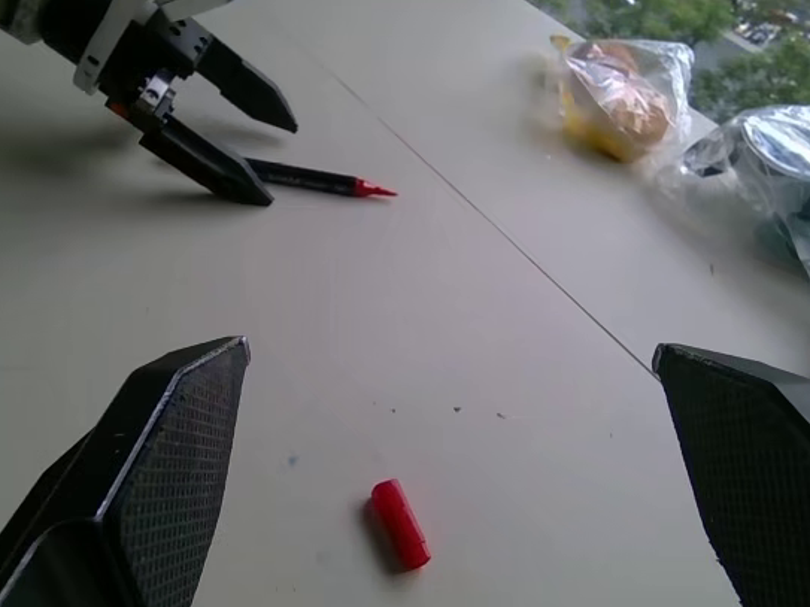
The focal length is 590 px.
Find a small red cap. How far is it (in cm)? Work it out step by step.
Position in the image: (390, 501)
Edge pixels: (380, 483), (421, 566)
Size in pixels = sqrt((421 - 380)^2 + (566 - 483)^2) = 93 px
Physical size ≈ 3.4 cm
Depth = focal length * physical size / size in pixels = 590 * 3.4 / 93 = 21.6 cm
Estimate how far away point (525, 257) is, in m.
0.371
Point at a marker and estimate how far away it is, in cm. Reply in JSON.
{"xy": [273, 173], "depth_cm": 35.2}
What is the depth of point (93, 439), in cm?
6.7
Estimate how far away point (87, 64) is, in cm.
28.2
